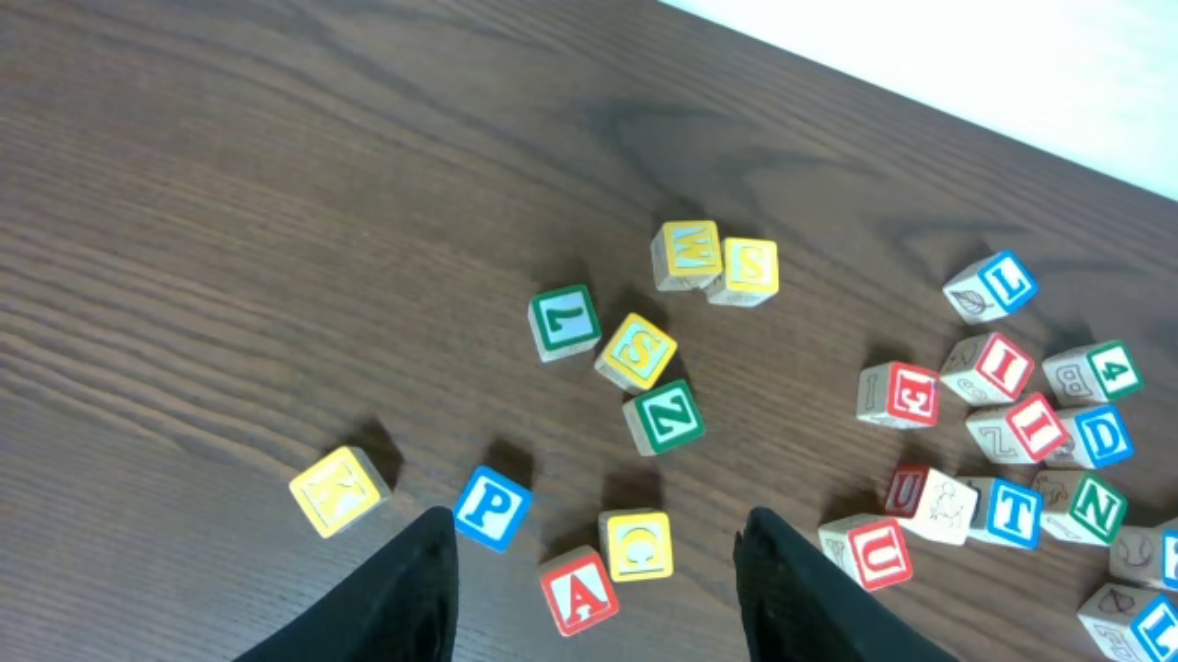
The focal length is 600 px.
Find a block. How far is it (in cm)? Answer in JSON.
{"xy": [341, 488], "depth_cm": 26.9}
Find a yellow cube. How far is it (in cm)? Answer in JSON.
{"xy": [632, 361], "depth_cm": 30.3}
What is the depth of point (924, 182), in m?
0.390
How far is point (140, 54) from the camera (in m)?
0.332
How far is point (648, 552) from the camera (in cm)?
28.3
